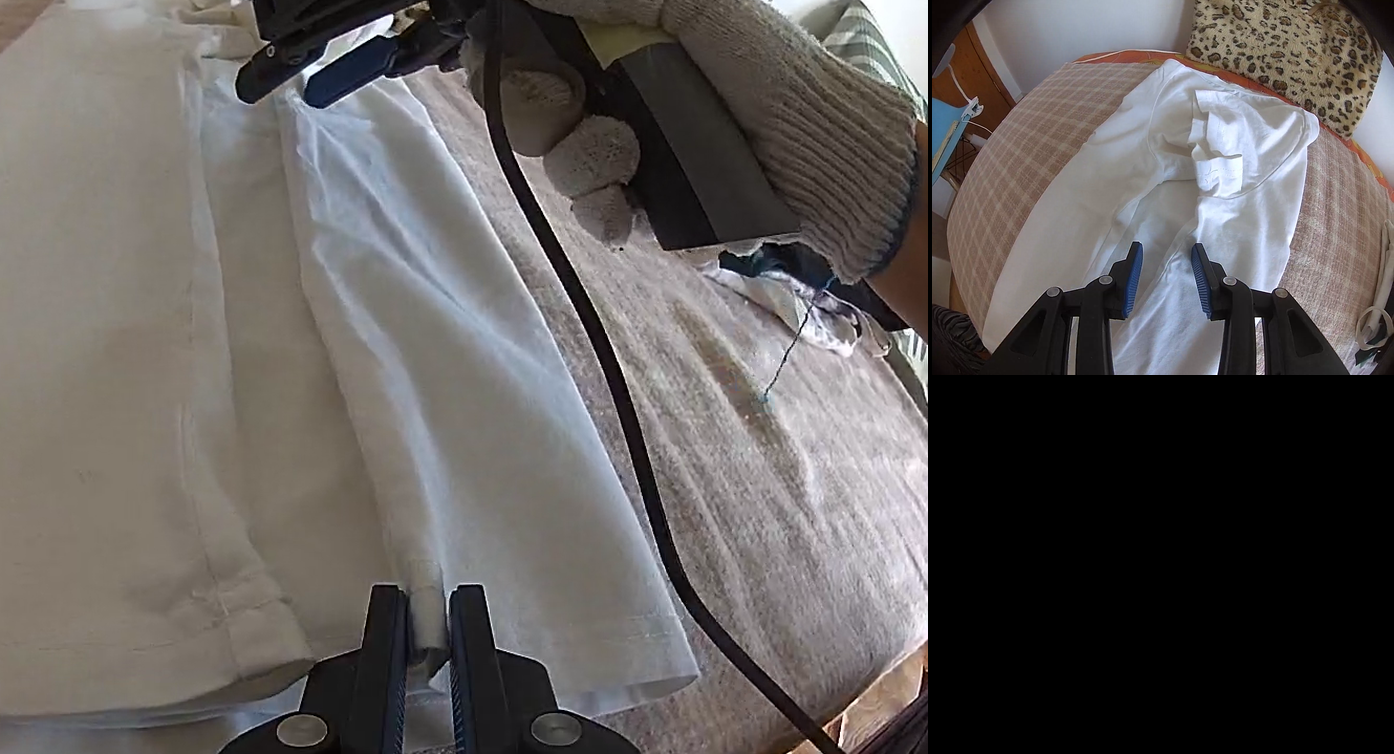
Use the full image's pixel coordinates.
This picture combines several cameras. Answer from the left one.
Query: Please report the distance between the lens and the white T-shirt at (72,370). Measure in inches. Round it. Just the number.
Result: 5
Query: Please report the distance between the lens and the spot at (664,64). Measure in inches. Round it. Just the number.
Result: 6
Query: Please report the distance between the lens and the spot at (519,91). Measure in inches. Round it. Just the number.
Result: 7
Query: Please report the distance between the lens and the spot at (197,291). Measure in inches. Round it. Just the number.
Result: 6
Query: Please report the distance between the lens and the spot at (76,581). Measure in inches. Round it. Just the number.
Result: 4
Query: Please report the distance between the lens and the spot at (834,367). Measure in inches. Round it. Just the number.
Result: 20
